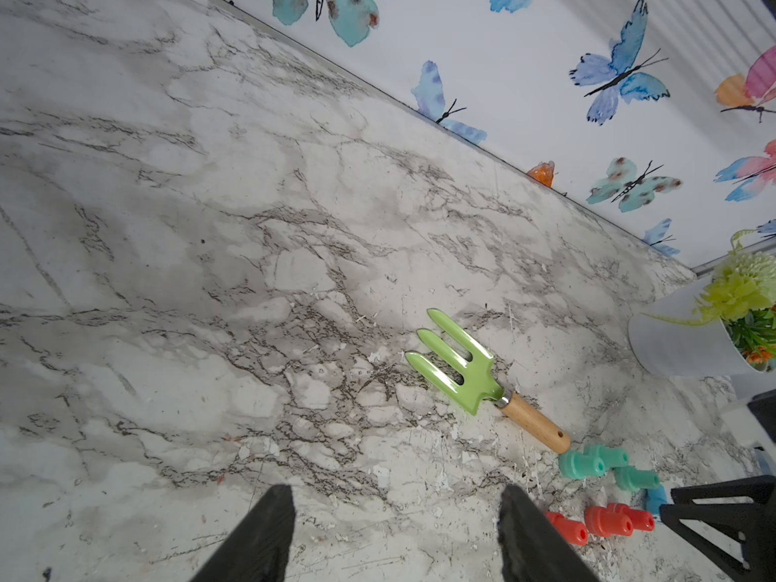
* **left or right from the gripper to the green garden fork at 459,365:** right
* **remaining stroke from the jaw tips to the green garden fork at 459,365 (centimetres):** 21.2
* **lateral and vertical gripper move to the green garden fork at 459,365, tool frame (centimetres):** right by 6.6, then down by 11.1
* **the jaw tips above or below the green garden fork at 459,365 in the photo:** below
